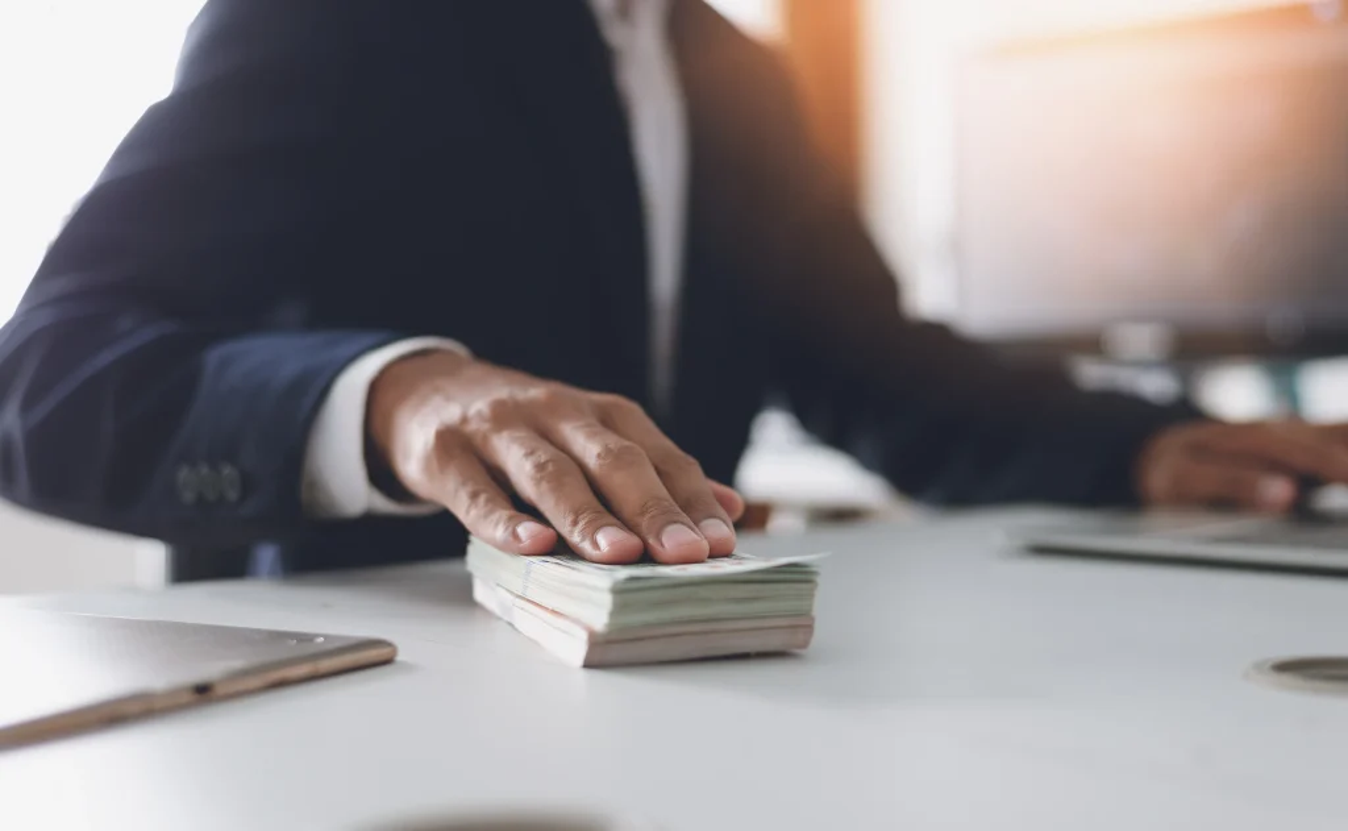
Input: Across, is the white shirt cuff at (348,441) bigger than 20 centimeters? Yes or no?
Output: no
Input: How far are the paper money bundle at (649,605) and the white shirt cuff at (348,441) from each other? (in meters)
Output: about 0.268 meters
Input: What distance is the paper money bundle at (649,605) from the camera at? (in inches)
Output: about 30.5 inches
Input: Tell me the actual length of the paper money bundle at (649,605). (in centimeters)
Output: about 14.4 centimeters
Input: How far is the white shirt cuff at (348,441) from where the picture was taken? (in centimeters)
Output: about 97.8 centimeters
